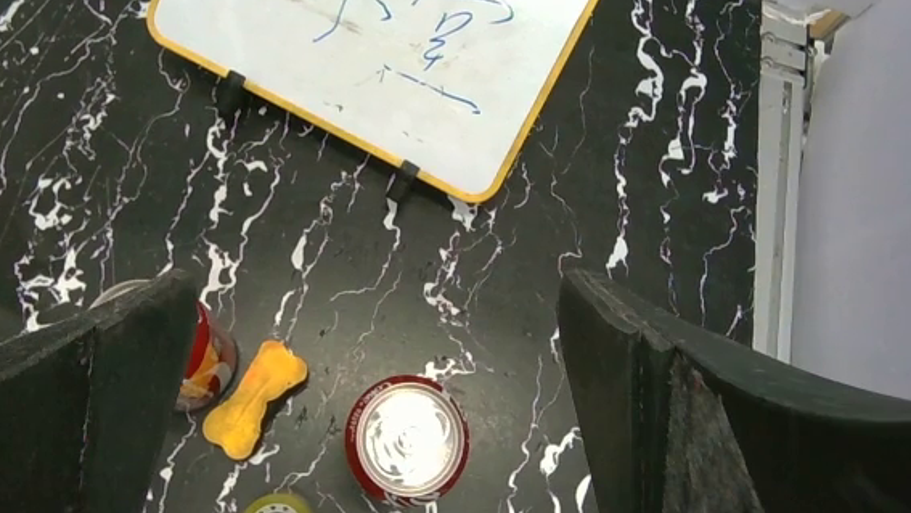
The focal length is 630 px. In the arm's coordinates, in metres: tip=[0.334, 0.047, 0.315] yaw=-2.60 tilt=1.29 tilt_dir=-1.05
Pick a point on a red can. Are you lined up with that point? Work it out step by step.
Red can: at (407, 436)
Where the gripper would land, going straight down: (361, 391)
Offset right in the picture ~ 0.022 m
Offset up in the picture ~ -0.023 m
Picture right, in the arm's axes = (cos(yaw), sin(yaw)) = (cos(-2.60), sin(-2.60)) = (-0.857, -0.516)
Picture up, in the arm's axes = (-sin(yaw), cos(yaw)) = (0.516, -0.857)
Move = offset right * picture right + offset up * picture up = 0.022 * (-0.857, -0.516) + (-0.023) * (0.516, -0.857) = (-0.031, 0.008) m
New position = tip + move = (0.334, 0.047) + (-0.031, 0.008) = (0.303, 0.055) m
Length of the move = sqrt((-0.031)**2 + 0.008**2) = 0.032 m
Lined up (within 0.02 m)? 0.032 >= 0.02, so no
